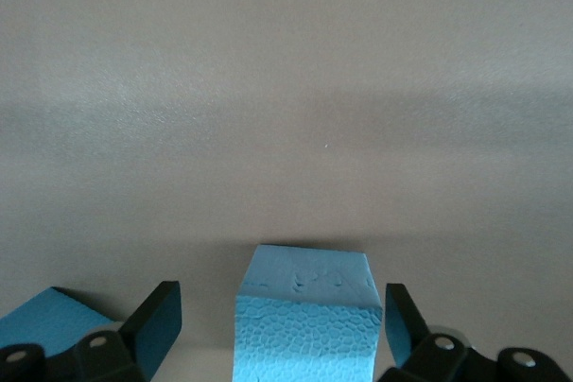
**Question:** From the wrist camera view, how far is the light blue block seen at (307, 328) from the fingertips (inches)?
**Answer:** That's about 0.9 in.

